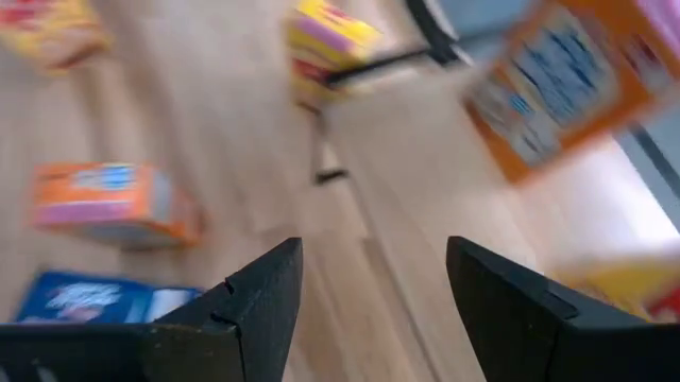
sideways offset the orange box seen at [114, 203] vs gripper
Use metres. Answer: Left 0.162 m
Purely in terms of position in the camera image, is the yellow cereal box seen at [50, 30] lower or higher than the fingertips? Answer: Higher
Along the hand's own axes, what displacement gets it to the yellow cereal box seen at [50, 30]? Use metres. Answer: Left 0.309 m; up 0.087 m; forward 0.282 m
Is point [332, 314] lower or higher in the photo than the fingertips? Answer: Lower
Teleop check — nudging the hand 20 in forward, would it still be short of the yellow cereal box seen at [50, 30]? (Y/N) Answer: N
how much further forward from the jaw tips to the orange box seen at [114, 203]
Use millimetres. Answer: About 110 mm
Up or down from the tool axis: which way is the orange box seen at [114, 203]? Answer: Down
